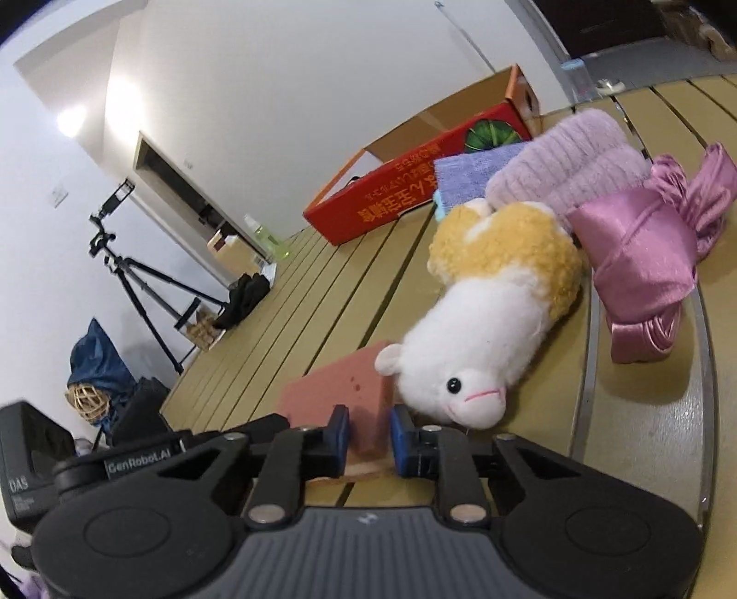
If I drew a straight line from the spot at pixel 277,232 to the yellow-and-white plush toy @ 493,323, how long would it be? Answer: 297.3 cm.
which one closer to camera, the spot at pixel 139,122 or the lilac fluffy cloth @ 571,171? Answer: The lilac fluffy cloth @ 571,171.
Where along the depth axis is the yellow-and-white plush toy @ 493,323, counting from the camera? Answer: 13.1 cm.
